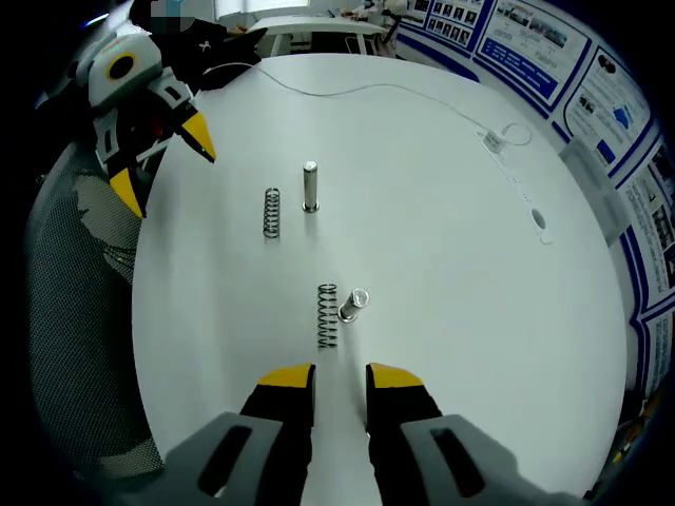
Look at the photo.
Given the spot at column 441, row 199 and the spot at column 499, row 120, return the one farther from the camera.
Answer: The spot at column 499, row 120 is the more distant one.
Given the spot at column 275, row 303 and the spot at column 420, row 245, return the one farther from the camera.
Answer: The spot at column 420, row 245 is the more distant one.
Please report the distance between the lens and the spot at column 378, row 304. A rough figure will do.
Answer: I'd say 0.19 m.
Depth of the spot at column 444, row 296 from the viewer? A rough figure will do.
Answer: That's 0.20 m.
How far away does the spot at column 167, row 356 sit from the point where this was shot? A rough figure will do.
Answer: I'd say 0.15 m.
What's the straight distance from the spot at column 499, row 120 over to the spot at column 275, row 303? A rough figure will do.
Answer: approx 0.71 m
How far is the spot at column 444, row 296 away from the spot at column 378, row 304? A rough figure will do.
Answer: 0.07 m
